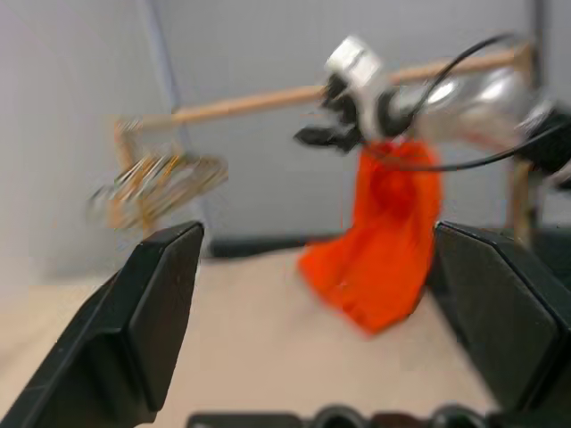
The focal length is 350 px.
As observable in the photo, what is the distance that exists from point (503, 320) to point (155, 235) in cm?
8.1

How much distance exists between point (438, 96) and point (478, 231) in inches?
13.18

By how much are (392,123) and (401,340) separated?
25.9cm

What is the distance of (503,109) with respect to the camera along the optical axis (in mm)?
335

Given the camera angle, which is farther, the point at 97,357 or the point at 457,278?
the point at 457,278

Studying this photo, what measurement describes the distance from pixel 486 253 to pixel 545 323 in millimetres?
20

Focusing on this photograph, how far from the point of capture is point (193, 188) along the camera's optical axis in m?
0.752

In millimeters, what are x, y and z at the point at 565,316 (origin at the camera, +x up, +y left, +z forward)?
(-17, -48, 60)

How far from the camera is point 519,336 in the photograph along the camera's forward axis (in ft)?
0.226

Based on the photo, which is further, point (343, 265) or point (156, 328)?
point (343, 265)

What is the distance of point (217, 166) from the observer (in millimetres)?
789

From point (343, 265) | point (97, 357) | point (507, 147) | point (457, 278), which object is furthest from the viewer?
point (343, 265)

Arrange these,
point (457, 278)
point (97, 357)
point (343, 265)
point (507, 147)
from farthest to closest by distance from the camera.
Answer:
point (343, 265), point (507, 147), point (457, 278), point (97, 357)

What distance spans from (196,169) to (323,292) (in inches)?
16.24

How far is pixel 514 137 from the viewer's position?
1.127 feet

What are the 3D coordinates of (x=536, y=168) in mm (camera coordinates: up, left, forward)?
(49, -260, 357)

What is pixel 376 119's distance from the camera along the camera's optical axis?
0.425 m

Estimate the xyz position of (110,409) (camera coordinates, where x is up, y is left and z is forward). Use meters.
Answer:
(-0.037, 0.033, 0.066)

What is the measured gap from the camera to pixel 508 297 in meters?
0.072

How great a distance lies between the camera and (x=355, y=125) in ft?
1.496

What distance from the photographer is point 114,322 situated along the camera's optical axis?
0.206ft

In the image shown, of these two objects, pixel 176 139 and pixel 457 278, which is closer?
pixel 457 278

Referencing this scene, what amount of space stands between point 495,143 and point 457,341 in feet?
0.732
